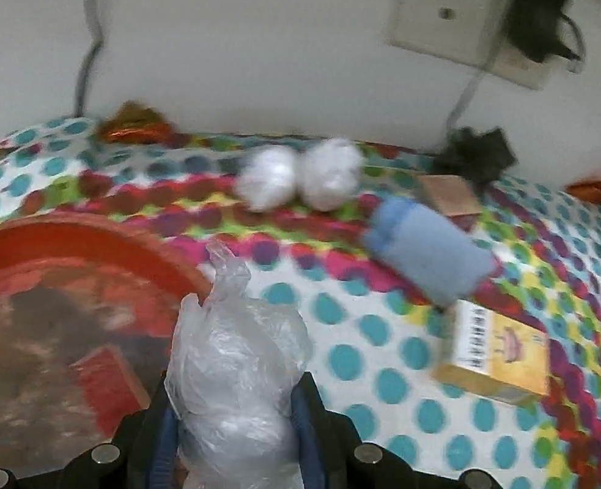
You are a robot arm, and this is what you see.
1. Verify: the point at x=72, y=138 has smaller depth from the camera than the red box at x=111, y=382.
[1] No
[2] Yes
[1]
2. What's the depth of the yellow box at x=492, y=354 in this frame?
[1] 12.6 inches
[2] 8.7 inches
[2]
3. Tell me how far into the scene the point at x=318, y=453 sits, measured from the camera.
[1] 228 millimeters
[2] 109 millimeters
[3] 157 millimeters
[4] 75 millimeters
[4]
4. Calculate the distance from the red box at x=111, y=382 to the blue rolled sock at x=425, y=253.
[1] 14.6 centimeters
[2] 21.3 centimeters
[2]
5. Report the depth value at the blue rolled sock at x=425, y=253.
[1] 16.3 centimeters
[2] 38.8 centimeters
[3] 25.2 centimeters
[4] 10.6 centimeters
[3]
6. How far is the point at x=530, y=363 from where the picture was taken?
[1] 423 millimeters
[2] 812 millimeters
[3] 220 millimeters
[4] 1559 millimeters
[3]
